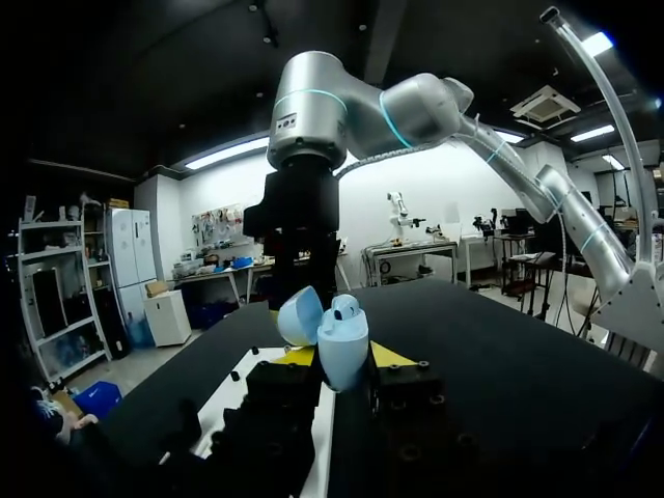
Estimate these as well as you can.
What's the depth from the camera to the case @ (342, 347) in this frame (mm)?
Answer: 94
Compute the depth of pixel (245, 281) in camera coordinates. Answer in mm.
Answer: 2896
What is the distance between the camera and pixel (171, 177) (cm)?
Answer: 275.8
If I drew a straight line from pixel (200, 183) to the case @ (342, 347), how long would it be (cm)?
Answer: 411.1
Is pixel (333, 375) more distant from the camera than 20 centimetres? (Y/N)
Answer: N.
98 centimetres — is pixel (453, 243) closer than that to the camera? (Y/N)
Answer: N.
